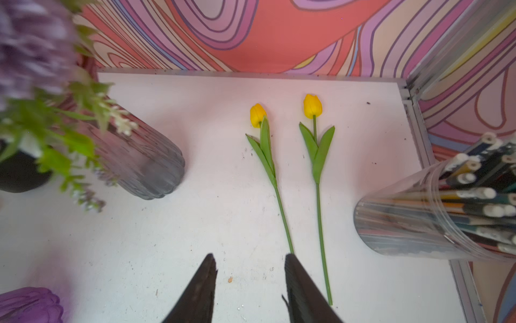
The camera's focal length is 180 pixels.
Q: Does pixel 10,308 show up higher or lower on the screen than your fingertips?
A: Lower
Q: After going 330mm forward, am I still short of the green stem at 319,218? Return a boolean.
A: False
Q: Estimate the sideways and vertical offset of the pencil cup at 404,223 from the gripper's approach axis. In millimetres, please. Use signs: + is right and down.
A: (168, 57)
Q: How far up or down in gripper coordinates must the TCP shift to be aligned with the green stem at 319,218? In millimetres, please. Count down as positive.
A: 120
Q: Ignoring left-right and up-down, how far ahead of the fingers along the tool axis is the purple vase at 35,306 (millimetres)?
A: 69
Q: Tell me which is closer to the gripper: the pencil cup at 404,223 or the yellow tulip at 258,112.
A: pencil cup
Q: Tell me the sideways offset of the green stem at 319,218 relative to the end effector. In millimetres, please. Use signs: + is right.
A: 113
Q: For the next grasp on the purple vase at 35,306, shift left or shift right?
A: left
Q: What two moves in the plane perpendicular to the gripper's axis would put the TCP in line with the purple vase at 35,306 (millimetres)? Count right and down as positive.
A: (-287, 181)
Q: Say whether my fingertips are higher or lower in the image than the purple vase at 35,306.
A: Higher
